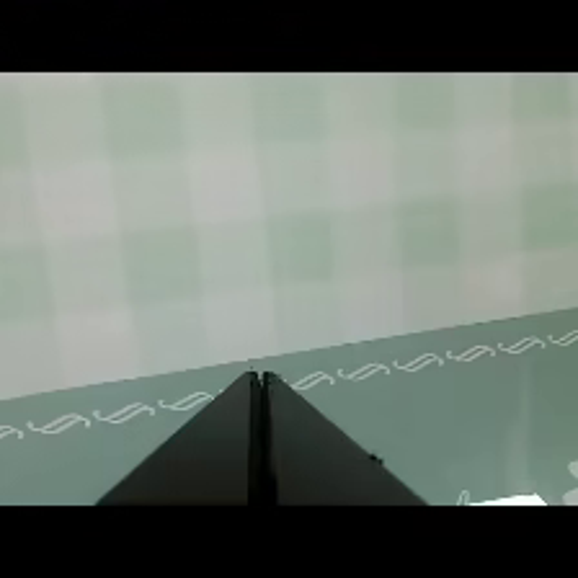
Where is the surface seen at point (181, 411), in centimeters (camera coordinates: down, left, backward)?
(6.2, 4.8, -34.3)

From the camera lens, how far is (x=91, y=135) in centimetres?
31.7

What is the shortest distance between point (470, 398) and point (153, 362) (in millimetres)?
193

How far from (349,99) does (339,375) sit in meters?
0.156

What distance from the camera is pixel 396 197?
355 mm

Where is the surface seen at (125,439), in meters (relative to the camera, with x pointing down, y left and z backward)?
(0.077, 0.079, -0.338)

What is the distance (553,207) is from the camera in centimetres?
37.6

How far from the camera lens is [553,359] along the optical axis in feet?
1.278

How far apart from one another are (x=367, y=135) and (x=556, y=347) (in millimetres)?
179

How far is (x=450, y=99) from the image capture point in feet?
1.165

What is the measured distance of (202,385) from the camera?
13.55 inches

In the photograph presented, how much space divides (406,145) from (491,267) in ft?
0.295

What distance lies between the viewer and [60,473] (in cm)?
33.4

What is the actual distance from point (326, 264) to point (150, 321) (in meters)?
0.102

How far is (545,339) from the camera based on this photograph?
0.386 meters

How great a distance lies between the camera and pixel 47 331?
12.76 inches

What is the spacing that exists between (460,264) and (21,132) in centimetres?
25.2

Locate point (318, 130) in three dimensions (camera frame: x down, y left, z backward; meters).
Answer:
(-0.093, -0.027, -0.341)
